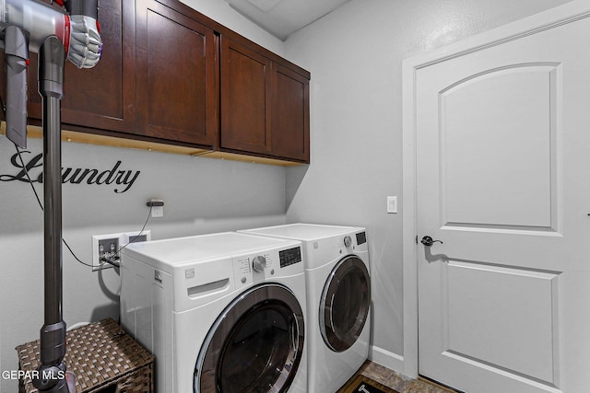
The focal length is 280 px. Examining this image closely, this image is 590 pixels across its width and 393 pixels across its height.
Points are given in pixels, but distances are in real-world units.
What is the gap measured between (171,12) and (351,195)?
1.60 m

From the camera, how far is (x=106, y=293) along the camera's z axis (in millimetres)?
1538

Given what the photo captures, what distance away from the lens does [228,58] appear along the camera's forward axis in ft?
5.67

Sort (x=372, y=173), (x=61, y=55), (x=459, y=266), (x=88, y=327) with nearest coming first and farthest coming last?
(x=61, y=55) → (x=88, y=327) → (x=459, y=266) → (x=372, y=173)

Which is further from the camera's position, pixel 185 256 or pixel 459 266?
pixel 459 266

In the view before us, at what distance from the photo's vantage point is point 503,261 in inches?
60.6

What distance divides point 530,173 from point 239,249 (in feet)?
5.08

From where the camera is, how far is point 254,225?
2336mm

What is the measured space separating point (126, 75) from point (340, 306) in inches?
67.1

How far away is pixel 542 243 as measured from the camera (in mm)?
1429

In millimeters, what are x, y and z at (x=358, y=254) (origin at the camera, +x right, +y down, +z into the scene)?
(421, 387, 1853)

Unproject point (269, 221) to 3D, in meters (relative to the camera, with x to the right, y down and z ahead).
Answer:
(-0.23, 0.22, 2.48)

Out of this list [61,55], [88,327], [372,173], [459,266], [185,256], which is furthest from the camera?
[372,173]

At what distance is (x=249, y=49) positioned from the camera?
6.08 feet

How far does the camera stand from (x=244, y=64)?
1827mm

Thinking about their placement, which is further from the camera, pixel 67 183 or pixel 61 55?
pixel 67 183

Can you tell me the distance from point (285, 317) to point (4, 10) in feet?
4.56

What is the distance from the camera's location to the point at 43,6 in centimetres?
71

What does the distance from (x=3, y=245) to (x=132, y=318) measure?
2.14 ft

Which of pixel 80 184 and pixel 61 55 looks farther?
pixel 80 184

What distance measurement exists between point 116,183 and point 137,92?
0.54 m

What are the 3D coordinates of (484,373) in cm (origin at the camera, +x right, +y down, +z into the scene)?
(110, 102, 161)

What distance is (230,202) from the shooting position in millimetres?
2166
